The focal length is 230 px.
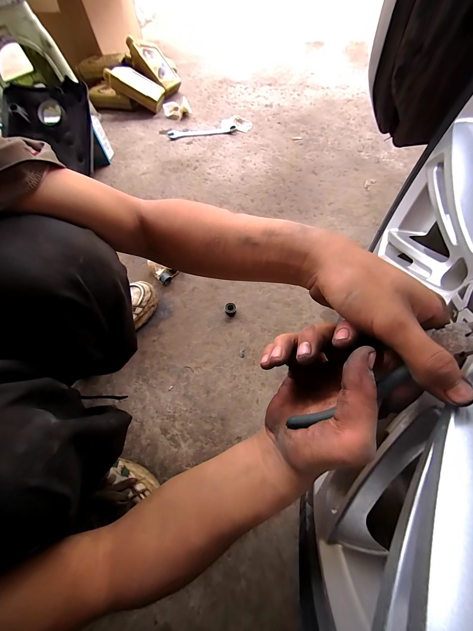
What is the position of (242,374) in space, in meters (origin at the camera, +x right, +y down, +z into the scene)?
(0.015, 0.140, 0.554)

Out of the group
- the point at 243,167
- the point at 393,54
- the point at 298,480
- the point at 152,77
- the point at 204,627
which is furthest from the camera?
the point at 152,77

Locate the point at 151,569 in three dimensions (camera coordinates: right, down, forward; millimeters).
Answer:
(-72, 216, 198)

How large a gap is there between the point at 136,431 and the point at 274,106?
50.72 inches

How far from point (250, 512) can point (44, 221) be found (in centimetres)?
28.3

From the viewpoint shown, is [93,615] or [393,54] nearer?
[93,615]

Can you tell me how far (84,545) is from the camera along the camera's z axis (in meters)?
0.21

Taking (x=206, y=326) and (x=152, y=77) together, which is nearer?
(x=206, y=326)

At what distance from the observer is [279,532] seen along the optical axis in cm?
44.0

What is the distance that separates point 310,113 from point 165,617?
5.057ft

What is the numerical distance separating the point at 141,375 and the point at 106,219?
42.4 cm

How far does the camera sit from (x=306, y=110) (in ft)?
3.24

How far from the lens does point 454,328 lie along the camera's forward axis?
0.493 ft

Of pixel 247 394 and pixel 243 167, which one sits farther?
pixel 243 167

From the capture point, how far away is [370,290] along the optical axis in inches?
5.95

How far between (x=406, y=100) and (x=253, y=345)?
0.49 metres

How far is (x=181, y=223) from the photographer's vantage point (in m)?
0.24

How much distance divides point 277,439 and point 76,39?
164.8 cm

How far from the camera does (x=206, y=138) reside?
933 millimetres

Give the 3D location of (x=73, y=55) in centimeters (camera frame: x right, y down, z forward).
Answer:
(-70.5, -112.7, 101.4)

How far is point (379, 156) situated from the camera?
32.72 inches

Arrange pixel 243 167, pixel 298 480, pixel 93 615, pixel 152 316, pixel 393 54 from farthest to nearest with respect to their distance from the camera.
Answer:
pixel 243 167
pixel 152 316
pixel 393 54
pixel 93 615
pixel 298 480

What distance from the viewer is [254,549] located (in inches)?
17.15
